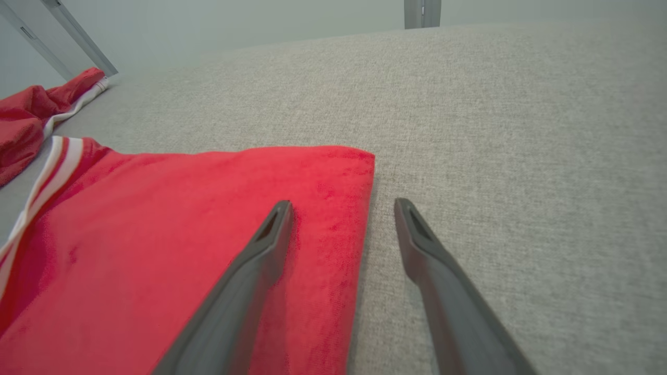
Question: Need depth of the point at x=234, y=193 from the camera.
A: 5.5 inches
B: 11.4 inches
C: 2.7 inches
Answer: A

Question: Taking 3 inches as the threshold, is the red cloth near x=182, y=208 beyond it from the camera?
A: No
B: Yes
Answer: B

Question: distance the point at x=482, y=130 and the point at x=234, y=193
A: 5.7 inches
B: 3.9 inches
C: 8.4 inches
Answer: A

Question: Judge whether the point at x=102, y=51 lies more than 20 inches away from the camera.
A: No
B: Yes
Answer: B

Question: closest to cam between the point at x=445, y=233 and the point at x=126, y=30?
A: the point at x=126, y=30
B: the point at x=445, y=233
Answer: B

